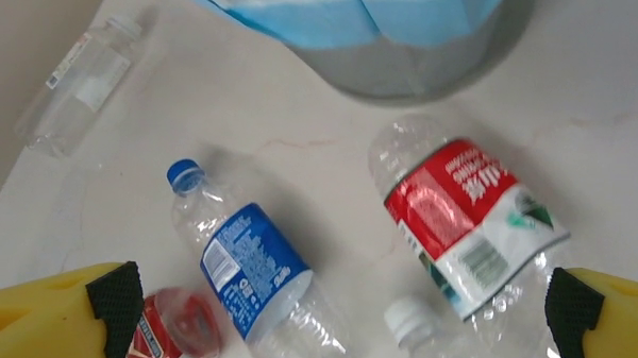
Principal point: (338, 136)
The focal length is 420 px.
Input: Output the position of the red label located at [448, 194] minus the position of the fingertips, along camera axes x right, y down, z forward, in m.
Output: (0.069, 0.004, 0.173)
